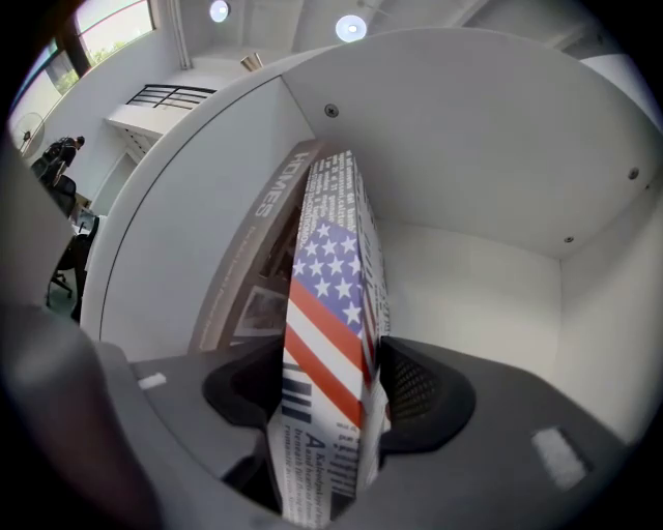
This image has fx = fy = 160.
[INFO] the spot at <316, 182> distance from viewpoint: 4.2 in.
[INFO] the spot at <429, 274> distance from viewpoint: 7.7 in.
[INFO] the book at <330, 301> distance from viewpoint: 2.8 in.
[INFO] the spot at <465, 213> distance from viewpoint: 6.5 in.
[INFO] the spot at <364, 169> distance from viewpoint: 7.0 in.
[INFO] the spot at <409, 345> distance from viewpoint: 2.7 in.
